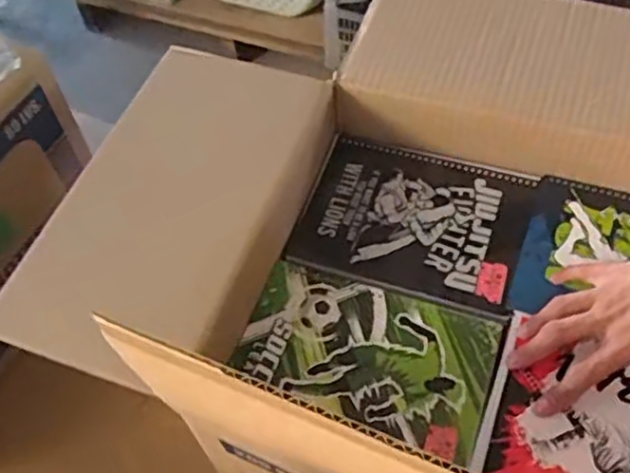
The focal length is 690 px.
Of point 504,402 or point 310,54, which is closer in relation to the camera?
point 504,402

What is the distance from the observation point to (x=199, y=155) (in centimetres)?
66.0

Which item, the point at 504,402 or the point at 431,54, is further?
the point at 431,54

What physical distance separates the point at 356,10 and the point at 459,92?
916 mm

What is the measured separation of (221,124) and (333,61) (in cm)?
93.1

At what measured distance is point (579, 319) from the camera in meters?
0.515

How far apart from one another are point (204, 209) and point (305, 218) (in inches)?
4.09

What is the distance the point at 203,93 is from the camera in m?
0.657

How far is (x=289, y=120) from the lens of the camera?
0.677 m

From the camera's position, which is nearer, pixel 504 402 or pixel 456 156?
pixel 504 402

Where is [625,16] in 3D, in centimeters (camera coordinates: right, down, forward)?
(30.2, -21.4, 67.8)

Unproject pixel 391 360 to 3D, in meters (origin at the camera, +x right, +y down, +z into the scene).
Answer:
(0.061, 0.099, 0.556)

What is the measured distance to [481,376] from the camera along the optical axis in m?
0.547

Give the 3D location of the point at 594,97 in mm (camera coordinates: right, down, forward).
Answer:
(251, -125, 627)

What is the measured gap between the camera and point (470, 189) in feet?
2.135

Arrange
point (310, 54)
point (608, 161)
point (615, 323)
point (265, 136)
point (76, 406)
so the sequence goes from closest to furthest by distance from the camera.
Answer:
1. point (615, 323)
2. point (608, 161)
3. point (265, 136)
4. point (76, 406)
5. point (310, 54)

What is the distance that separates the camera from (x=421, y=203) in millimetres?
647

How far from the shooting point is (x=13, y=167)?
74.1cm

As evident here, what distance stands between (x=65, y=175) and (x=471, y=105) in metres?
0.471

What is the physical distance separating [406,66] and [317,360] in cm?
29.4

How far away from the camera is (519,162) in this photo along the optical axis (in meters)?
0.649

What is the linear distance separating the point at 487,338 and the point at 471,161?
18.4 cm

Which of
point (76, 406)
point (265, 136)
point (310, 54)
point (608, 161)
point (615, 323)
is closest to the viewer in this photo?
point (615, 323)
